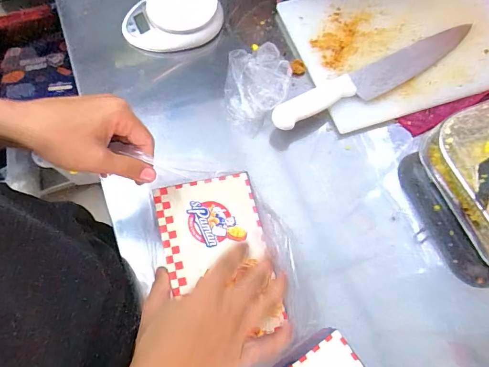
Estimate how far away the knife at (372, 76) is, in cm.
53.6
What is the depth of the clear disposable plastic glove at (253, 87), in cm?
54.4
